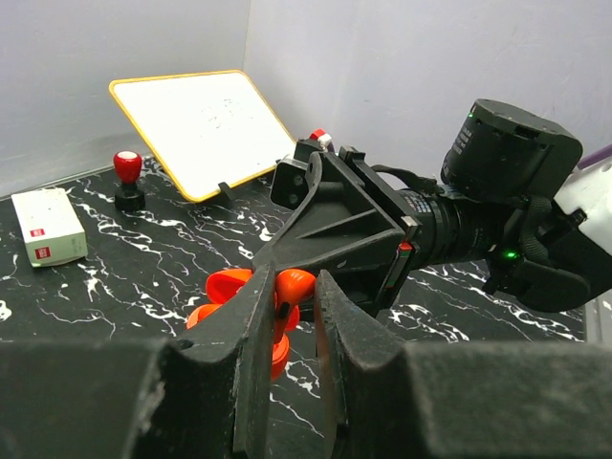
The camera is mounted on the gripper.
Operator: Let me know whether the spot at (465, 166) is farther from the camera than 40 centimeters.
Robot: No.
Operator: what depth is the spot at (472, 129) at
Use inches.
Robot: 9.6 inches.
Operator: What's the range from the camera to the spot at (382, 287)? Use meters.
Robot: 0.217 meters.
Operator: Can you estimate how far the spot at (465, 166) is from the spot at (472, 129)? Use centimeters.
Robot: 2.4 centimeters.
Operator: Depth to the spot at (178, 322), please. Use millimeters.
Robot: 379 millimeters.
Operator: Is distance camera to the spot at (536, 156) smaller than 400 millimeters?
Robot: Yes.
